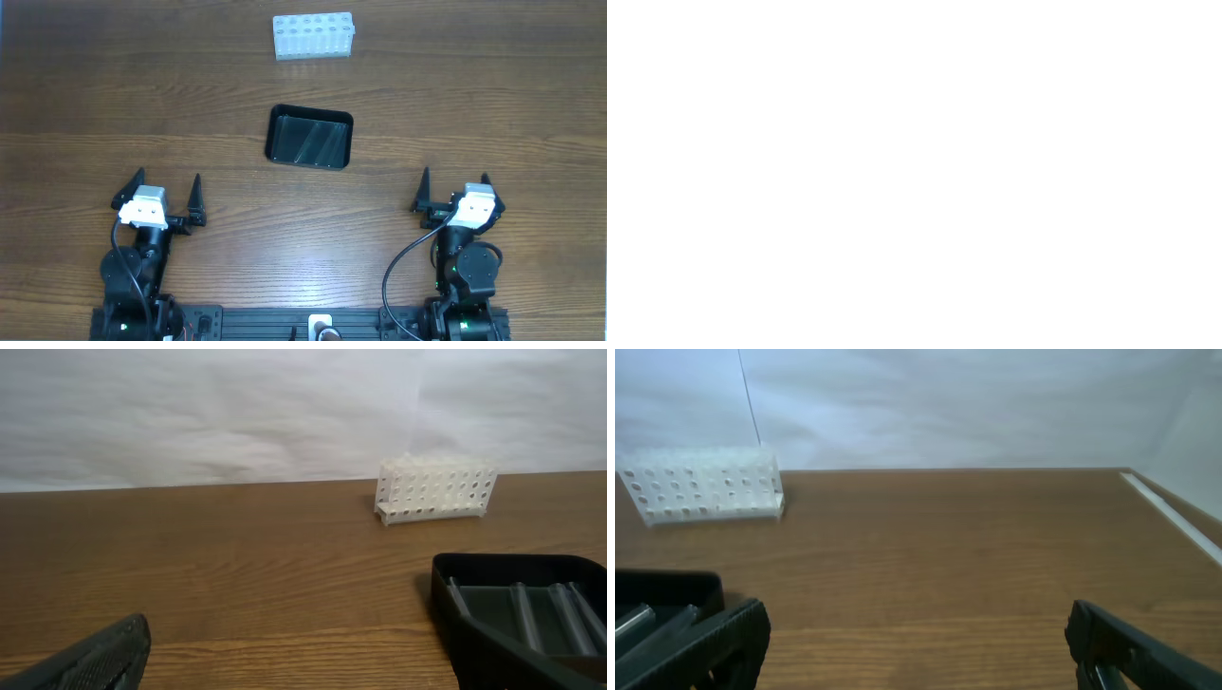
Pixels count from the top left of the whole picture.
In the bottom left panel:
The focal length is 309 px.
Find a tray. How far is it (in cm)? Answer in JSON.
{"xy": [446, 597], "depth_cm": 29.8}
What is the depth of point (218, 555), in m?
0.418
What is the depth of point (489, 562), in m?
0.356
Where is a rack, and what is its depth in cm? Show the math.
Location: (436, 491)
Edges: (376, 492), (496, 481)
Apparent span = √((496 − 376)² + (492 − 481)²) = 121 px
Actual span ≈ 18.5 cm
Depth = focal length × actual span ÷ apparent span = 309 × 18.5 ÷ 121 = 47.2 cm
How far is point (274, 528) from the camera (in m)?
0.480
